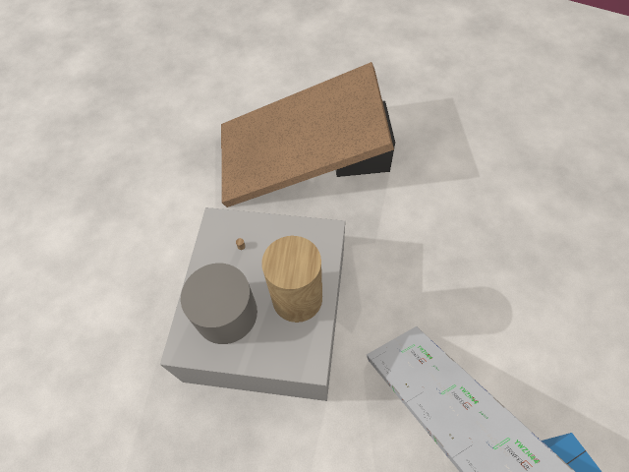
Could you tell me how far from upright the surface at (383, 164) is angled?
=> About 0°
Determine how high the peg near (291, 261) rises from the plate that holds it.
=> About 6 centimeters
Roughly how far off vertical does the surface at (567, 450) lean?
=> About 90°
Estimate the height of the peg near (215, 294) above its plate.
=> About 4 centimeters
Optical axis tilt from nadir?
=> About 30°
